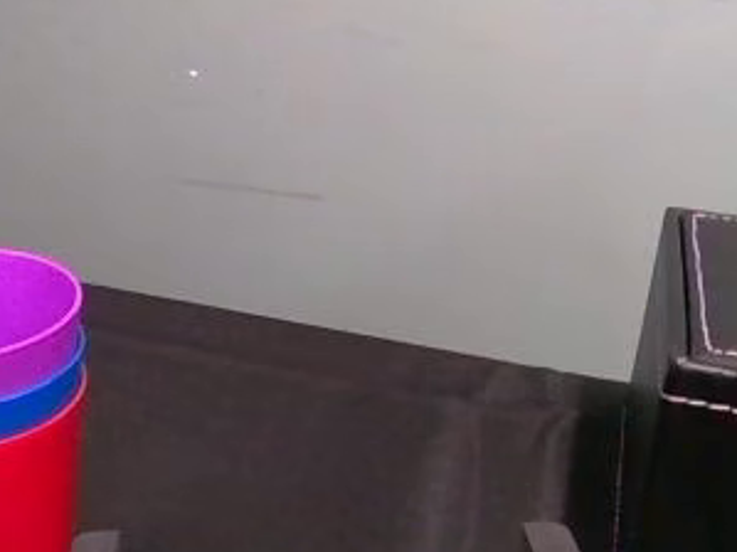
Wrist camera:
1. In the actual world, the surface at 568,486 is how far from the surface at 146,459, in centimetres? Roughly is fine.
15 cm.
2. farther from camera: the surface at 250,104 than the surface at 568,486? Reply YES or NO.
YES.
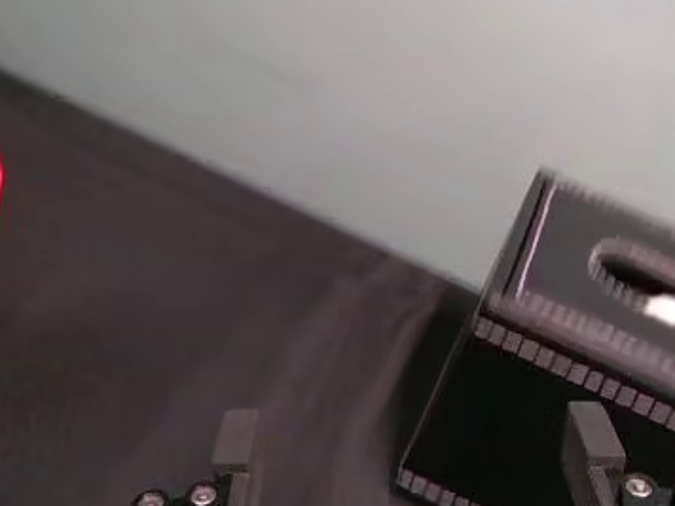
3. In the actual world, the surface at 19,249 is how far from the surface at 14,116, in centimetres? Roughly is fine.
12 cm.
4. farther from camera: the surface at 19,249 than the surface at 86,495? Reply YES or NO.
YES.
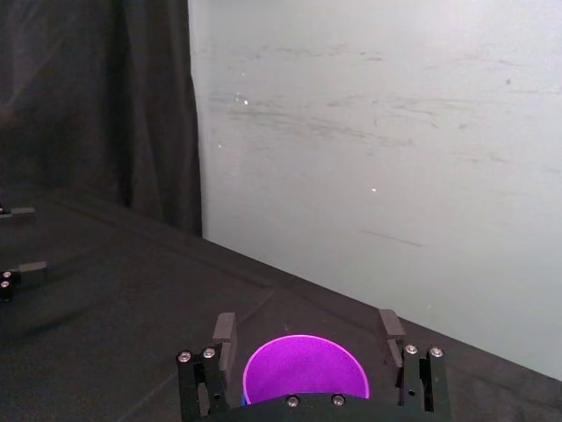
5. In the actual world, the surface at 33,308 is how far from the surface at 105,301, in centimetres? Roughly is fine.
7 cm.
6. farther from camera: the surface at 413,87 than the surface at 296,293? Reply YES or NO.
YES.
